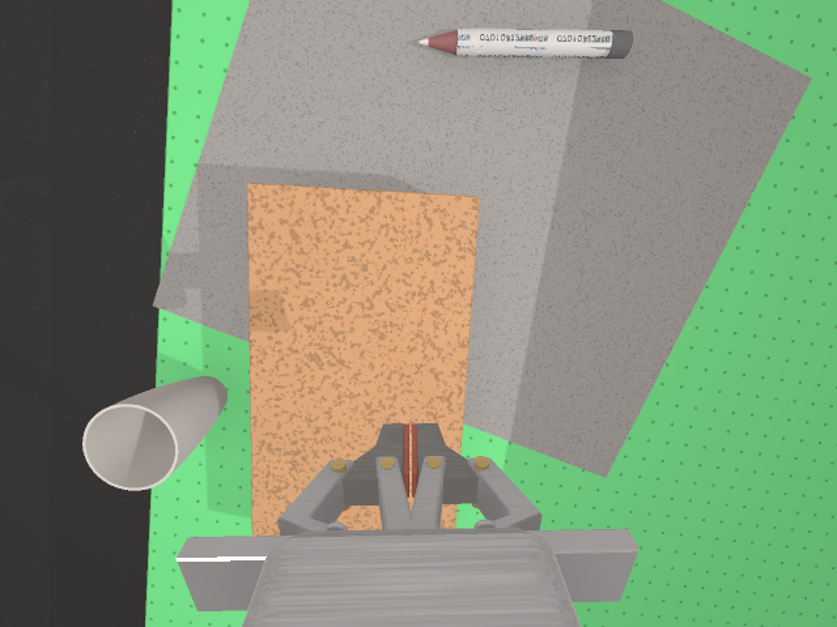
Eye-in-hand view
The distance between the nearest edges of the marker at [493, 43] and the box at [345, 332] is 10 cm.
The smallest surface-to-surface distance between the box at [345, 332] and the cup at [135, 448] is 3 cm.
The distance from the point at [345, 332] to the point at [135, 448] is 16 cm.
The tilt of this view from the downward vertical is 9 deg.
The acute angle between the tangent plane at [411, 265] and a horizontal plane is 0 deg.
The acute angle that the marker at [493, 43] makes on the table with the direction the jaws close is 0 deg.
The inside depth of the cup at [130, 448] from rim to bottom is 8 cm.
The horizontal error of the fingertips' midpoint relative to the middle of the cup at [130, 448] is 16 cm.
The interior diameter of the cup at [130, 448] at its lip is 5 cm.
